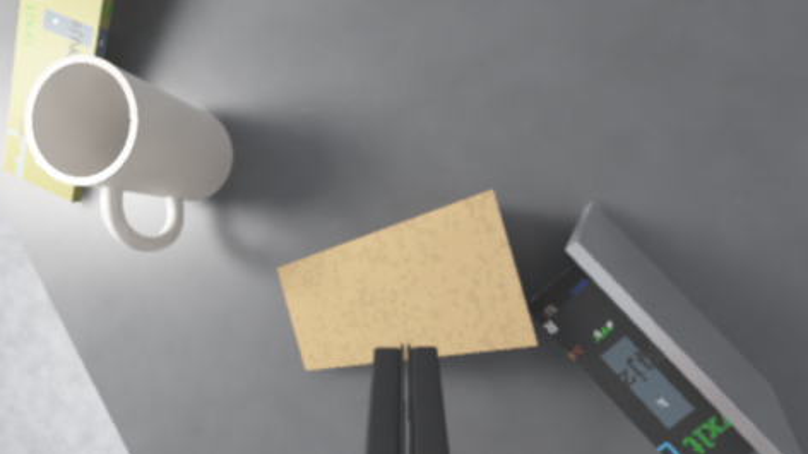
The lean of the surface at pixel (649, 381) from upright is 90 degrees.
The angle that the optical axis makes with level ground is 80 degrees.
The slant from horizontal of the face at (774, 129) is 0 degrees.
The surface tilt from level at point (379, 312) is 27 degrees.
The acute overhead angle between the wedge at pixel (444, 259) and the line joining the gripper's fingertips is 15 degrees.
